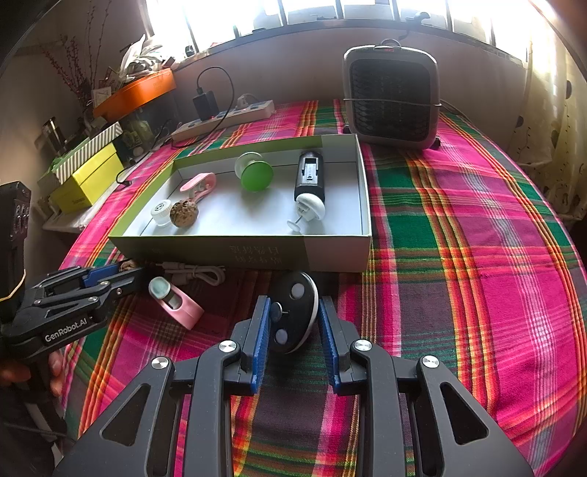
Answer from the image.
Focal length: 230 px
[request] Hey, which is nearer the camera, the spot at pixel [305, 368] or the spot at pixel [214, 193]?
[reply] The spot at pixel [305, 368]
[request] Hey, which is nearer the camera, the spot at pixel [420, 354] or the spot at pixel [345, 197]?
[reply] The spot at pixel [420, 354]
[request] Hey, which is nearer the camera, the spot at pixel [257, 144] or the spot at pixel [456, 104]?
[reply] The spot at pixel [257, 144]
